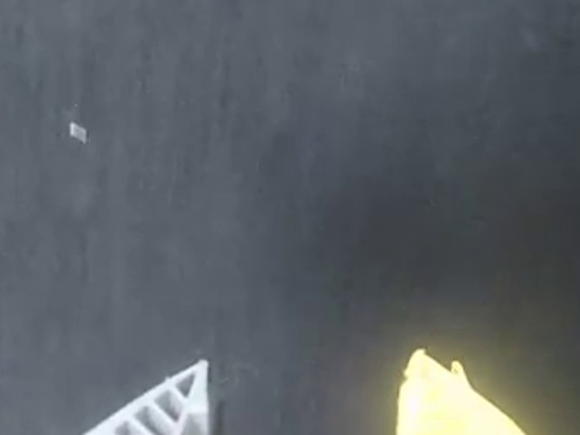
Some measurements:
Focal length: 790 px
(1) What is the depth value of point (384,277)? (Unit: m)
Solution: 0.179
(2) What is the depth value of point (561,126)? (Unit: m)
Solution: 0.182
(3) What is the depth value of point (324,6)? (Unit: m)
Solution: 0.178
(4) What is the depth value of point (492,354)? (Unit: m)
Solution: 0.181
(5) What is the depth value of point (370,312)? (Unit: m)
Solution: 0.179
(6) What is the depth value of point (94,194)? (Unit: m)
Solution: 0.174
